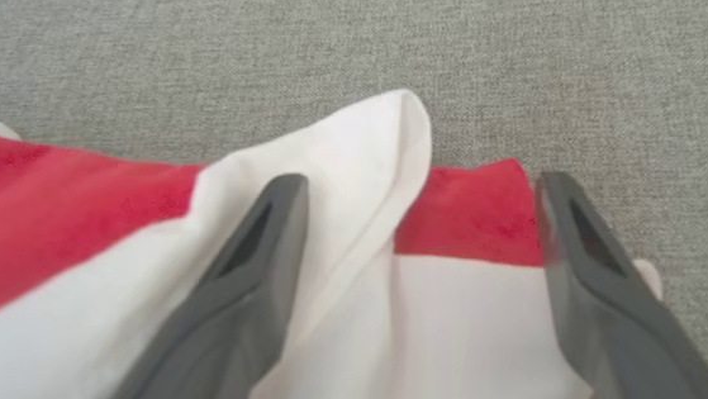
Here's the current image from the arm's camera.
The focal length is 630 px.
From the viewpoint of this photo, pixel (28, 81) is 0.196 m away.
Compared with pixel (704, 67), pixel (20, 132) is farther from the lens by 0.050 m.
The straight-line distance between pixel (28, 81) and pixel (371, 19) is 0.106 m.
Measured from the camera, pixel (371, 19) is 0.170 m away.
